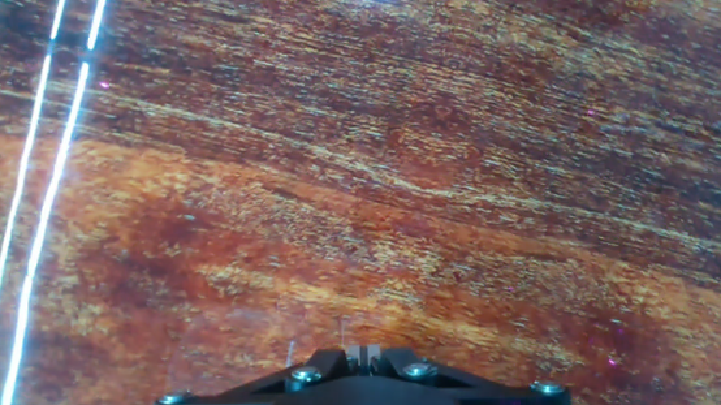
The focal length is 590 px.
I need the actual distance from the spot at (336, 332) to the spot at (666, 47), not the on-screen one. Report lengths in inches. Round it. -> I get 8in.
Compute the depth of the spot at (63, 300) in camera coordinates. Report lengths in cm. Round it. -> The camera is 28cm from the spot at (63, 300).
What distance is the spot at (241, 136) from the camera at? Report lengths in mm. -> Its depth is about 279mm.
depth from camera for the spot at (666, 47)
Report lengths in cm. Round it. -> It's about 28cm away.
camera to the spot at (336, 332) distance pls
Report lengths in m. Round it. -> Looks like 0.28m.
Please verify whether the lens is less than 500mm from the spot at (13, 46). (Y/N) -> Y.
